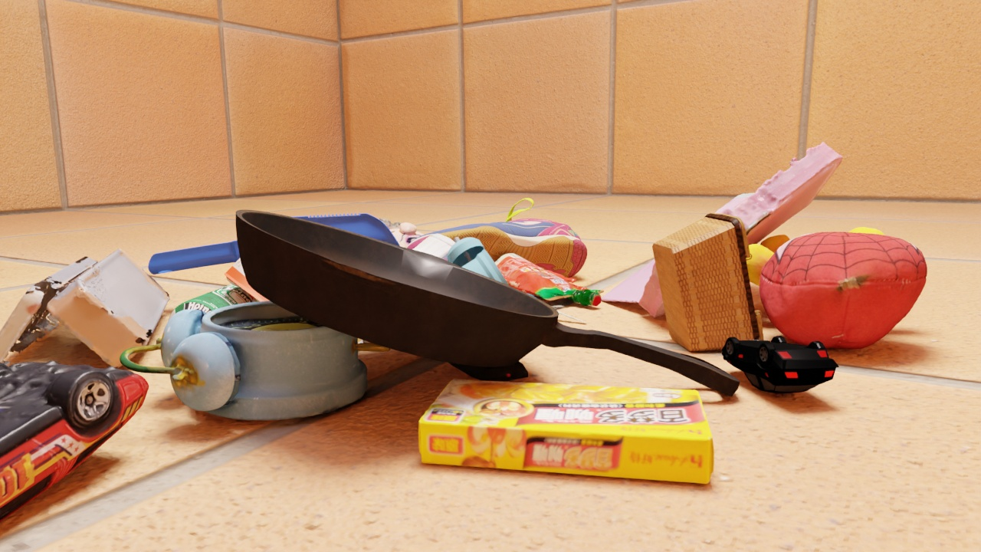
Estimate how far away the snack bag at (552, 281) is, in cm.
80.2
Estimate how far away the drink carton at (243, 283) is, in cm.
60.1
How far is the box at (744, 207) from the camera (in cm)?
73.7
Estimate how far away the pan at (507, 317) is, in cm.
48.8
